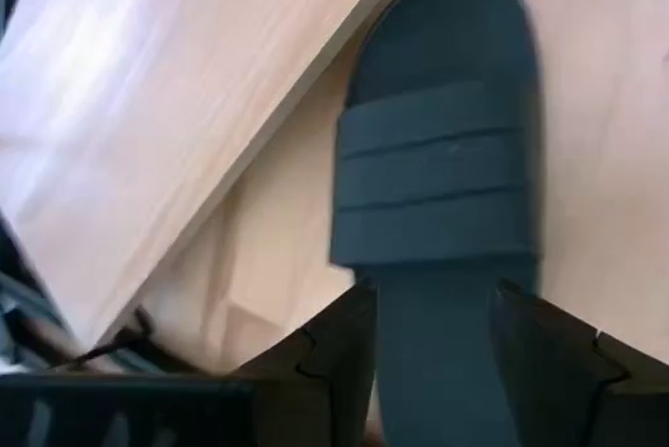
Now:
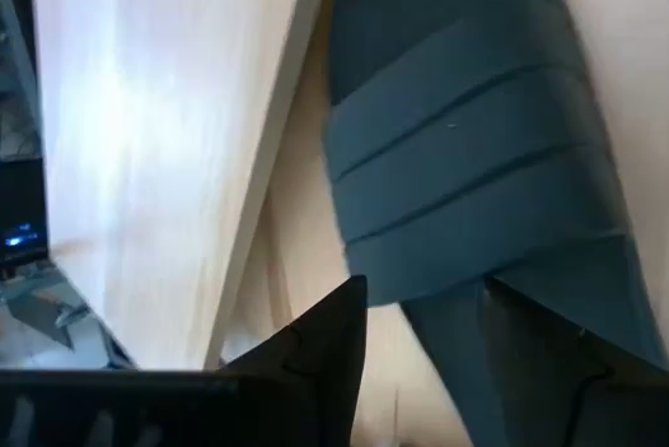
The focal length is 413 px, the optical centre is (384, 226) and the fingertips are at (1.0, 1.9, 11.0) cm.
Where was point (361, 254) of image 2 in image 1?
[346, 222]
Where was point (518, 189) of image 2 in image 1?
[478, 208]
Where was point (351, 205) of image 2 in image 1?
[349, 182]
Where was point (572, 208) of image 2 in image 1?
[508, 229]
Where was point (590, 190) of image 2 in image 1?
[522, 220]
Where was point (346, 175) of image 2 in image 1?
[350, 159]
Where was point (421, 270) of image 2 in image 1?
[388, 247]
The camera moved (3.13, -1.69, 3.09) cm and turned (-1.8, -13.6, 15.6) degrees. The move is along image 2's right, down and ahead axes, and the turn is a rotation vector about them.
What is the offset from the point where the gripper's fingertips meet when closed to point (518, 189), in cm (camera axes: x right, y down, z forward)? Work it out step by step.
Same point in image 1: (478, 208)
Lens distortion: small
Without the rotation = (478, 208) rotated by (1.8, 13.6, -15.6) degrees = (577, 152)
Parallax in x = 577 - 518 = 59 px
Pixels from centre = 577 - 384 = 193 px
Depth = (focal length * move right - pixels from centre * move ahead) / parallax = (413 * 3.13 - 193 * 3.09) / 59 = (1292.69 - 596.37) / 59 = 696.32 / 59 = 11.8 cm
Right of the camera = (x - centre x) * depth / focal length = (518 - 384) * 11.8 / 413 = 3.8 cm
Down from the camera = (y - centre y) * depth / focal length = (189 - 226) * 11.8 / 413 = -1.1 cm
Offset = (right, down, depth) - fingertips = (3.8, -1.1, 11.8) - (1.0, 1.9, 11.0) = (2.8, -3.0, 0.8) cm
Between the fingers? no
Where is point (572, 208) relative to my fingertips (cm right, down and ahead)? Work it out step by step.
Same point in image 1: (508, 229)
Lens distortion: small
Without the rotation = (508, 229) rotated by (1.8, 13.6, -15.6) degrees = (618, 164)
Parallax in x = 618 - 572 = 46 px
Pixels from centre = 618 - 384 = 234 px
Depth = (focal length * move right - pixels from centre * move ahead) / parallax = (413 * 3.13 - 234 * 3.09) / 46 = (1292.69 - 723.06) / 46 = 569.63 / 46 = 12.4 cm
Right of the camera = (x - centre x) * depth / focal length = (572 - 384) * 12.4 / 413 = 5.6 cm
Down from the camera = (y - centre y) * depth / focal length = (208 - 226) * 12.4 / 413 = -0.5 cm
Offset = (right, down, depth) - fingertips = (5.6, -0.5, 12.4) - (1.0, 1.9, 11.0) = (4.6, -2.4, 1.4) cm
Between the fingers? no
